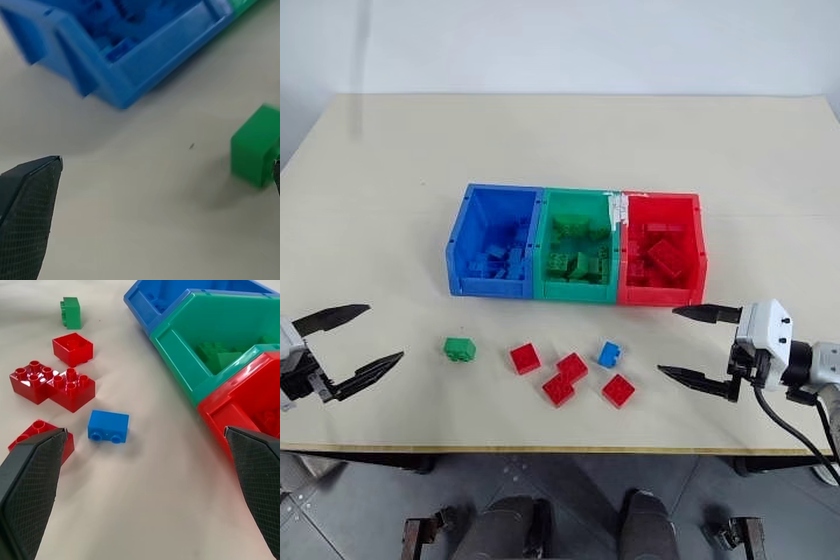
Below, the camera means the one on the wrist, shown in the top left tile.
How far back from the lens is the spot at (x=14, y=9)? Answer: 9.2 inches
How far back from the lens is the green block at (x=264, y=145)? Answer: 6.2 inches
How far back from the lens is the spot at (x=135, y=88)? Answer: 8.3 inches
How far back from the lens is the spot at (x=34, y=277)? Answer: 3.1 inches
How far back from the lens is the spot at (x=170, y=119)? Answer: 8.8 inches
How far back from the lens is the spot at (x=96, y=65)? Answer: 8.2 inches
